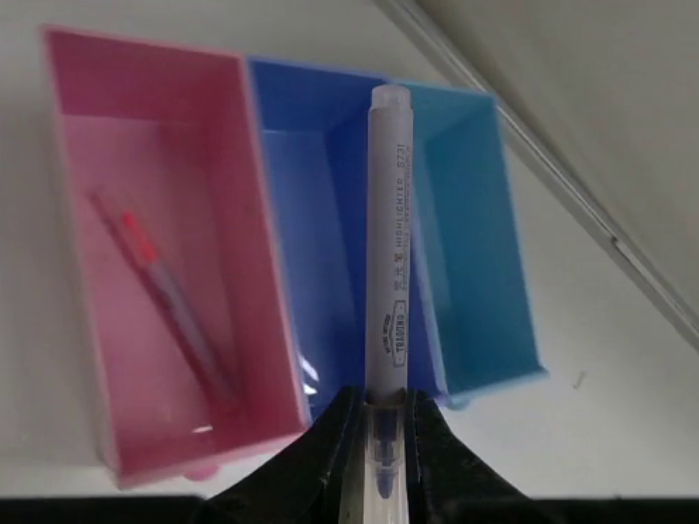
1. The pink box — how long is it?
A: 53.6 cm B: 16.7 cm C: 29.9 cm D: 95.9 cm
B
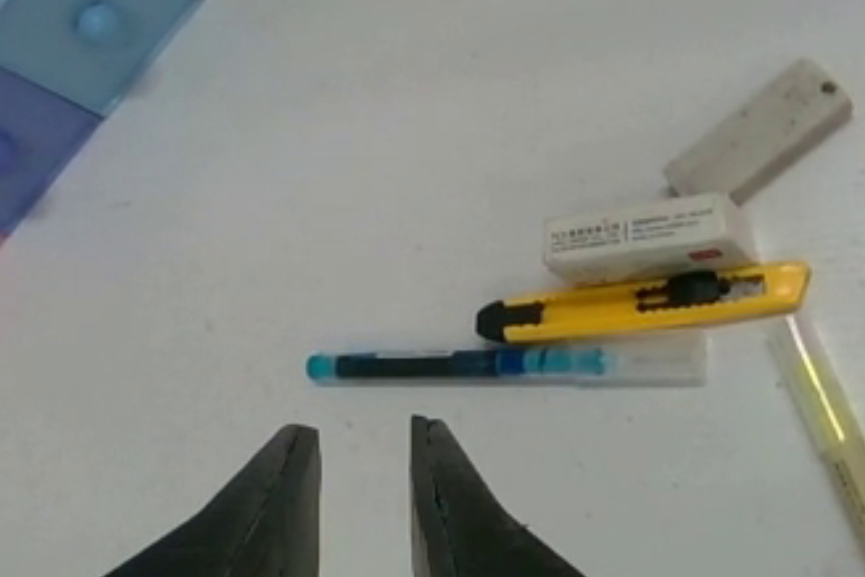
2. The white boxed eraser located at (673,235) — how long is it?
A: 24.7 cm B: 5.9 cm C: 15.3 cm D: 9.5 cm
B
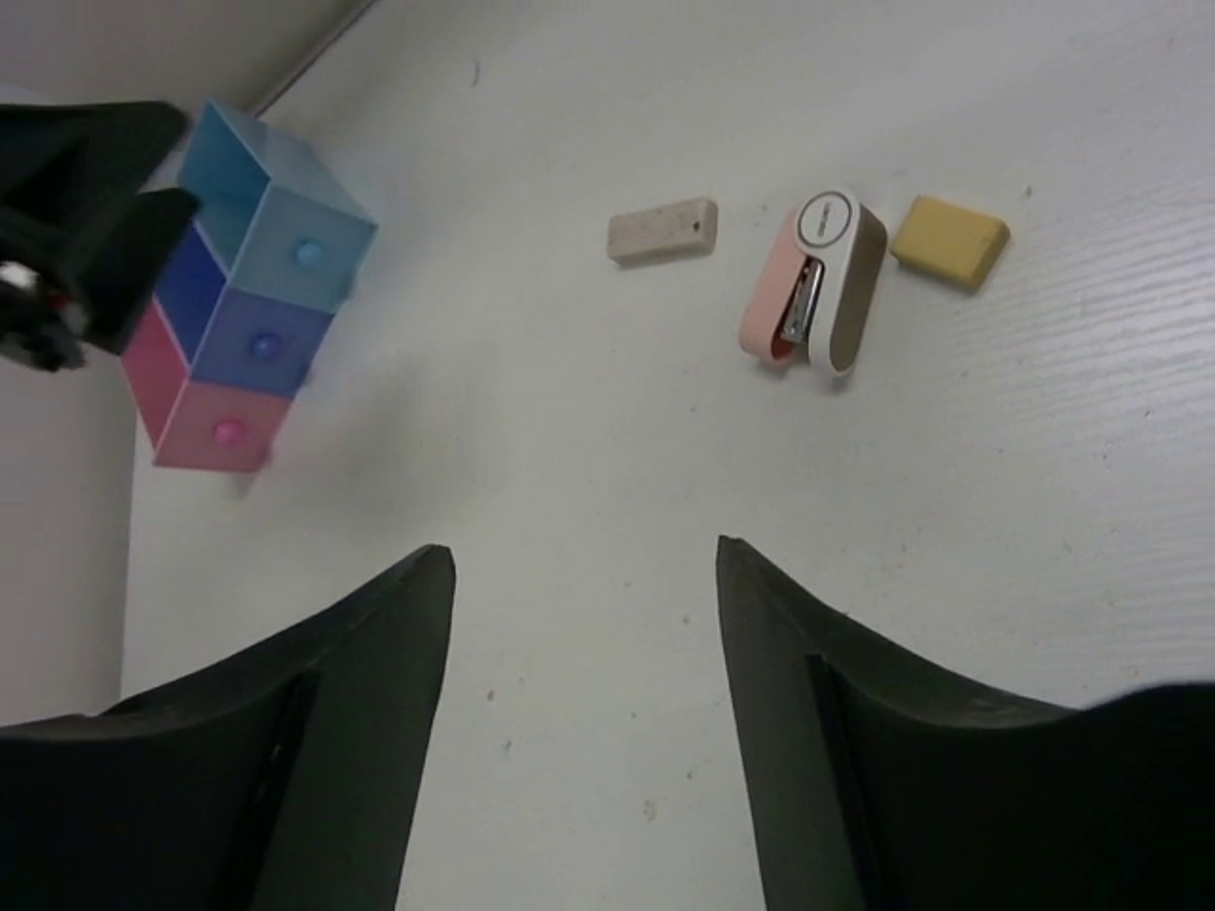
3. The plain beige block eraser located at (946,241) — how long is it?
A: 3.4 cm B: 1.9 cm
A
